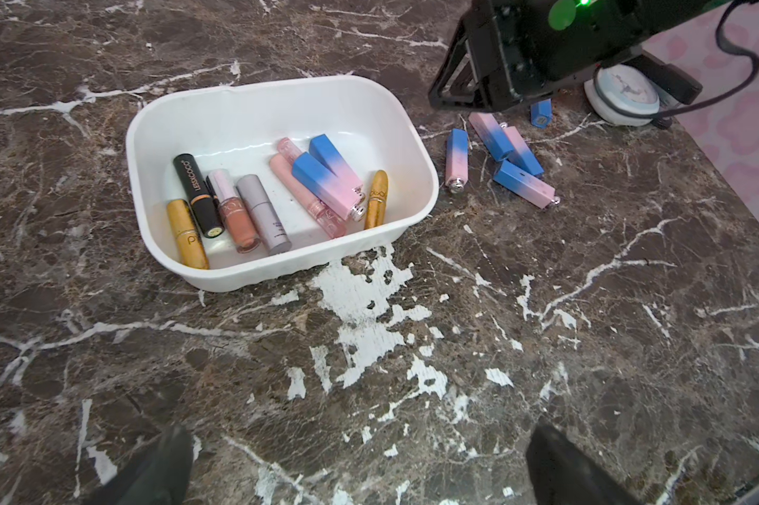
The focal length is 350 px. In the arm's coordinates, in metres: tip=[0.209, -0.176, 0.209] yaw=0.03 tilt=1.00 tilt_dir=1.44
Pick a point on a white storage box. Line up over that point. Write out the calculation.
White storage box: at (226, 124)
Spot straight below the gripper: (297, 448)
Error right in the image: about -0.092 m
Error up in the image: about 0.255 m
Image right, in the arm's axes = (cos(yaw), sin(yaw)) = (cos(0.03), sin(0.03)) = (1.000, 0.030)
Image up, in the arm's axes = (-sin(yaw), cos(yaw)) = (-0.030, 1.000)
Move = error right * image right + error up * image up = -0.092 * (1.000, 0.030) + 0.255 * (-0.030, 1.000) = (-0.100, 0.252) m
Goal = tip + move = (0.209, -0.176) + (-0.100, 0.252) = (0.109, 0.076) m
Distance to move = sqrt((-0.100)^2 + 0.252^2) = 0.271 m
Lined up before moving (within 0.02 m)? 0.271 >= 0.02, so no
